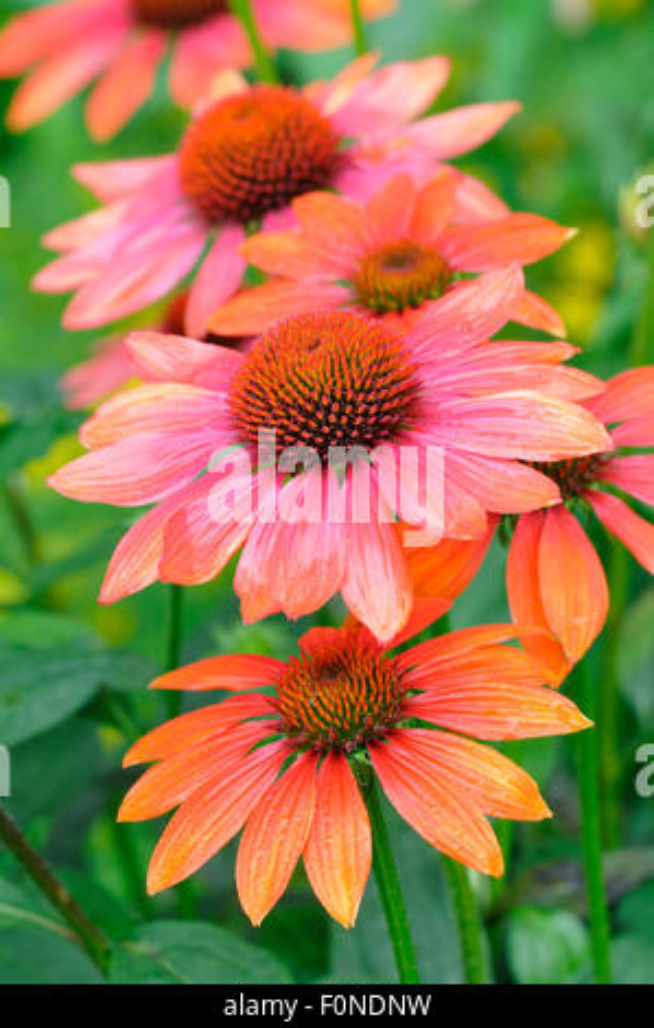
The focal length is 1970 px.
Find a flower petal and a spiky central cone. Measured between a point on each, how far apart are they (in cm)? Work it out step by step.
Flower petal: at (337, 840), depth ≈ 32.9 cm
Spiky central cone: at (324, 383), depth ≈ 36.0 cm
Difference in the image plane ≈ 7.8 cm
Depth difference = 36.0 − 32.9 = 3.1 cm
Total distance = √(difference in the image plane² + depth difference²) = √(7.8² + 3.1²) = 8.4 cm
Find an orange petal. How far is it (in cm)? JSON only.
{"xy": [497, 709], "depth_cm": 33.7}
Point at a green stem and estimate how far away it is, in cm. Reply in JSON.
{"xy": [593, 827], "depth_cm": 37.8}
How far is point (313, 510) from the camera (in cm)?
33.8
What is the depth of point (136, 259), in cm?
45.4
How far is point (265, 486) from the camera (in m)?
0.347
